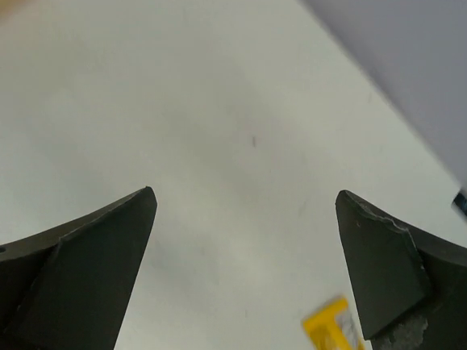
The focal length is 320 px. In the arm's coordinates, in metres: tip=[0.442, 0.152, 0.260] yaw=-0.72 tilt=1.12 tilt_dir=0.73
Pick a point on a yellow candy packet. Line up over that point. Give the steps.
Yellow candy packet: at (331, 329)
Spot straight below the gripper: (202, 217)
Gap right in the picture ≈ 0.166 m
Gap up in the picture ≈ -0.136 m
Picture right, in the arm's axes = (cos(yaw), sin(yaw)) = (cos(-0.72), sin(-0.72)) = (0.752, -0.659)
Picture up, in the arm's axes = (-sin(yaw), cos(yaw)) = (0.659, 0.752)
Move = gap right × picture right + gap up × picture up = 0.166 × (0.752, -0.659) + (-0.136) × (0.659, 0.752) = (0.035, -0.212) m
New position = tip + move = (0.442, 0.152) + (0.035, -0.212) = (0.477, -0.060) m
Distance to move = √(0.035² + (-0.212)²) = 0.215 m
Lined up to begin with (within 0.02 m)? 0.215 ≥ 0.02, so no
